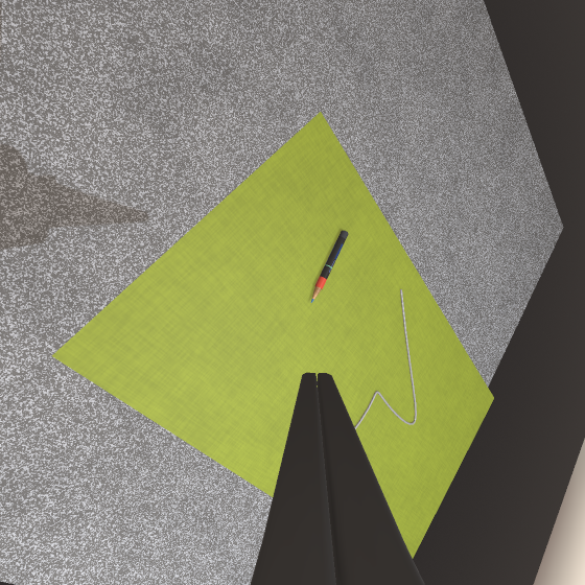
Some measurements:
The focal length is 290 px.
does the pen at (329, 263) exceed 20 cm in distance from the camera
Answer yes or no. yes
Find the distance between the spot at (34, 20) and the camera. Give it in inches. 9.1 in
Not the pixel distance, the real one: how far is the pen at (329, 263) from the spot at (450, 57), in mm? 417 mm
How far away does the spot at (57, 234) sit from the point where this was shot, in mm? 247 mm
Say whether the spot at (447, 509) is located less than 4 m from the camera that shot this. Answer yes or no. yes
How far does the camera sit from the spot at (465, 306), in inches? 21.7 in
